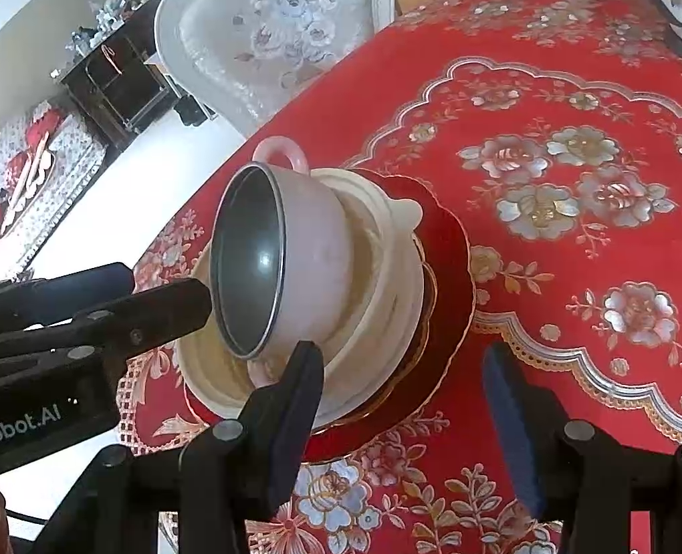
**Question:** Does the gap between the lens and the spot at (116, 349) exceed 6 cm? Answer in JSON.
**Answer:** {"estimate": true}

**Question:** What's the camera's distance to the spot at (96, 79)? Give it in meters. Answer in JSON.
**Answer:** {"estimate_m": 2.350}

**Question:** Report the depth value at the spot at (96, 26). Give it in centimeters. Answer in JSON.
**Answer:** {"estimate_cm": 255.1}

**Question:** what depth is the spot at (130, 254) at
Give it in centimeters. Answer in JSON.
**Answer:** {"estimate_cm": 187.3}

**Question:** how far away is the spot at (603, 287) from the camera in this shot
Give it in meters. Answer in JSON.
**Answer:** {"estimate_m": 0.216}

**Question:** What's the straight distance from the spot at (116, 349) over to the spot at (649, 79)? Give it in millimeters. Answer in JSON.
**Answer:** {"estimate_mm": 447}

